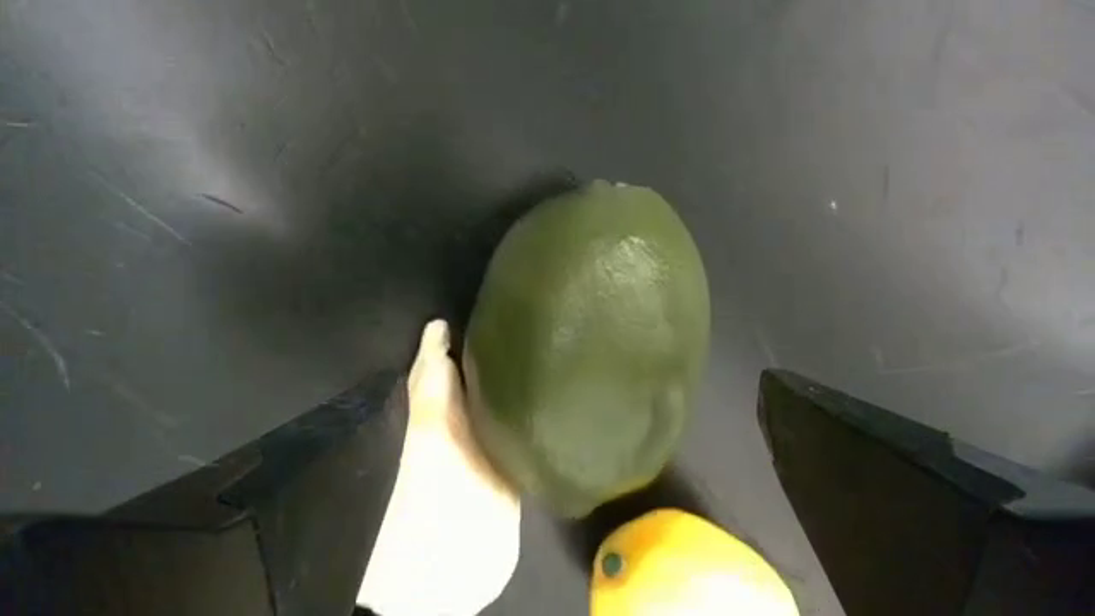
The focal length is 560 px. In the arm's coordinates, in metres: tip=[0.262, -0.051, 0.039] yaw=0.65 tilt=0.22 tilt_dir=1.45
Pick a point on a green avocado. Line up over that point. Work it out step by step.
Green avocado: pixel (589, 370)
Where the gripper would land: (584, 381)
Offset right in the image: about 0.002 m
Offset up in the image: about 0.002 m
Image right, in the arm's axes = (cos(yaw), sin(yaw)) = (cos(0.65), sin(0.65)) = (0.796, 0.605)
Image up, in the arm's axes = (-sin(yaw), cos(yaw)) = (-0.605, 0.796)
Move = offset right * image right + offset up * image up = 0.002 * (0.796, 0.605) + 0.002 * (-0.605, 0.796) = (0.000, 0.003) m
Target = tip + move = (0.262, -0.051) + (0.000, 0.003) = (0.262, -0.048) m
Length of the move = sqrt(0.000^2 + 0.003^2) = 0.003 m
Lined up to begin with (within 0.02 m)? 0.003 < 0.02, so yes
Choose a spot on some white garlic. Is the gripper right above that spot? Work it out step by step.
White garlic: pixel (449, 512)
Where the gripper would land: (584, 381)
Offset right in the image: about -0.029 m
Offset up in the image: about -0.040 m
Image right, in the arm's axes = (cos(yaw), sin(yaw)) = (cos(0.65), sin(0.65)) = (0.796, 0.605)
Image up, in the arm's axes = (-sin(yaw), cos(yaw)) = (-0.605, 0.796)
Move = offset right * image right + offset up * image up = -0.029 * (0.796, 0.605) + (-0.040) * (-0.605, 0.796) = (0.001, -0.049) m
Target = tip + move = (0.262, -0.051) + (0.001, -0.049) = (0.263, -0.100) m
Length of the move = sqrt(0.001^2 + (-0.049)^2) = 0.049 m
Lined up (within 0.02 m)? 0.049 >= 0.02, so no
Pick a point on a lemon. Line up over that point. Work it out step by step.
Lemon: pixel (686, 574)
Where the gripper would land: (584, 381)
Offset right in the image: about 0.033 m
Offset up in the image: about -0.062 m
Image right, in the arm's axes = (cos(yaw), sin(yaw)) = (cos(0.65), sin(0.65)) = (0.796, 0.605)
Image up, in the arm's axes = (-sin(yaw), cos(yaw)) = (-0.605, 0.796)
Move = offset right * image right + offset up * image up = 0.033 * (0.796, 0.605) + (-0.062) * (-0.605, 0.796) = (0.064, -0.029) m
Target = tip + move = (0.262, -0.051) + (0.064, -0.029) = (0.326, -0.080) m
Length of the move = sqrt(0.064^2 + (-0.029)^2) = 0.070 m
Lined up to begin with (within 0.02 m)? 0.070 >= 0.02, so no
